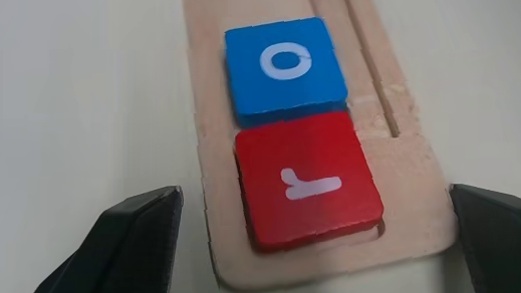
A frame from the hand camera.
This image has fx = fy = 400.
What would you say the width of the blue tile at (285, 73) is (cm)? 2.7 cm
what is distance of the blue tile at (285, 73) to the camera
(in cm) 10.2 cm
